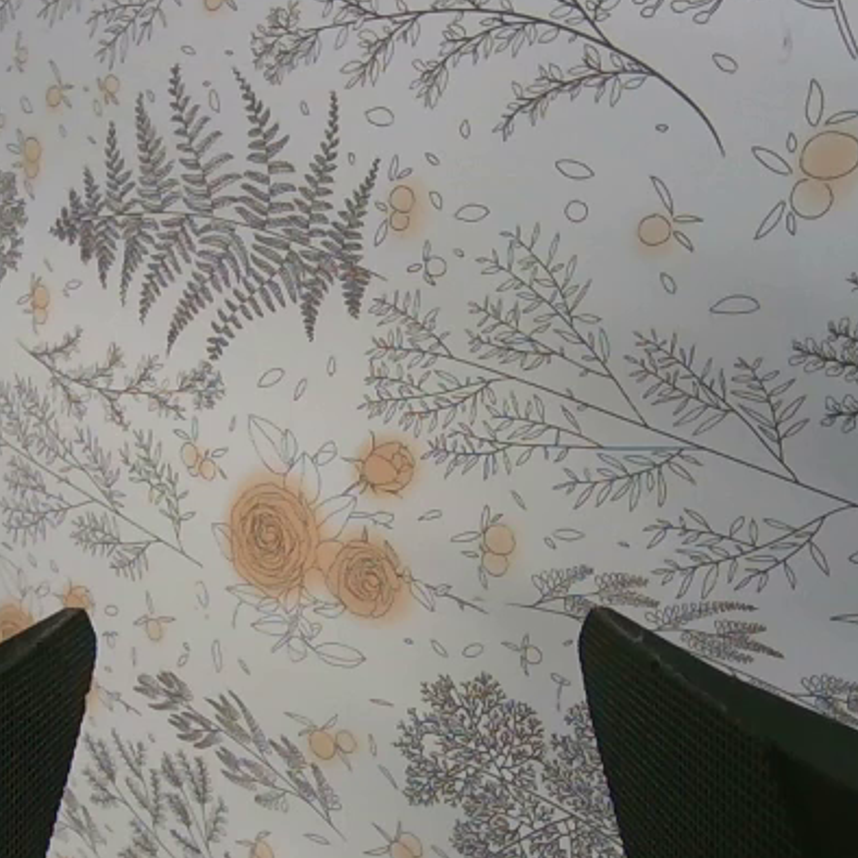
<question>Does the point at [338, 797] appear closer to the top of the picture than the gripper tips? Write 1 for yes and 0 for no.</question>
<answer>0</answer>
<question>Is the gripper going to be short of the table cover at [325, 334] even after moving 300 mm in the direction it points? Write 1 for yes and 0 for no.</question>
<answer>0</answer>
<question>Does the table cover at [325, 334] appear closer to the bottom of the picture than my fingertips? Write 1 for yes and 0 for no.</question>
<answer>0</answer>
